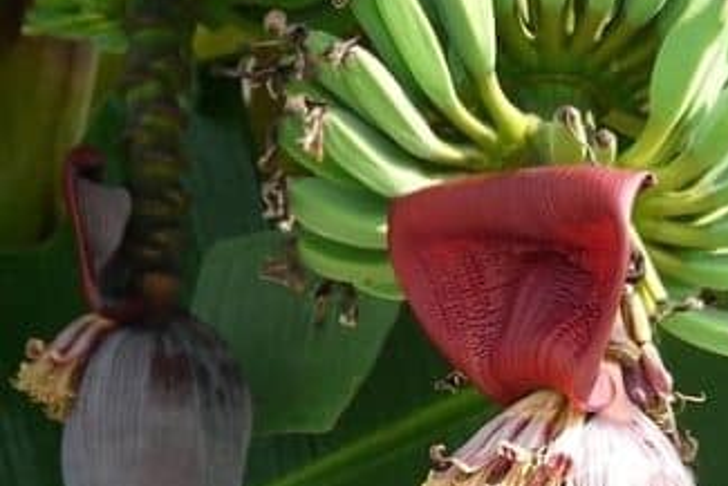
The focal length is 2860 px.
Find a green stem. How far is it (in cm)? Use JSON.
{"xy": [157, 126], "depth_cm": 197.6}
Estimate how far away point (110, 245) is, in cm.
192.0
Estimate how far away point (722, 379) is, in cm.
222.7
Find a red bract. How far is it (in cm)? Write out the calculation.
Location: (518, 274)
Opposite edges: (390, 225), (617, 310)
Size in pixels = √((617 - 390)² + (310 - 225)²) = 242 px
Physical size ≈ 13.2 cm
Distance from the camera = focal length · physical size / size in pixels = 2860 · 13.2 / 242 = 156.0 cm
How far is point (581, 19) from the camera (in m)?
1.726
